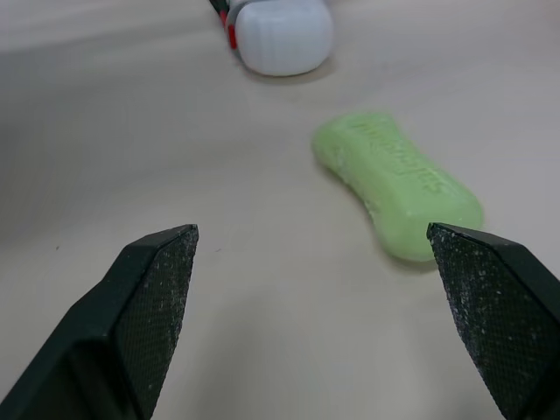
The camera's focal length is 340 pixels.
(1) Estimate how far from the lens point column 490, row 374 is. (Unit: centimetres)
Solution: 7.4 cm
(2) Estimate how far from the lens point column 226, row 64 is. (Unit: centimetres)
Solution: 25.3 cm
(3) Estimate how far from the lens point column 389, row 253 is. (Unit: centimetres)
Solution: 15.1 cm
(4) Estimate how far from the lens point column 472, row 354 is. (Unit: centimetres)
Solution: 8.0 cm
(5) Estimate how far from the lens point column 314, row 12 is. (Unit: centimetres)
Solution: 22.4 cm
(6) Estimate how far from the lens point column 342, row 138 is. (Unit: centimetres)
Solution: 16.5 cm
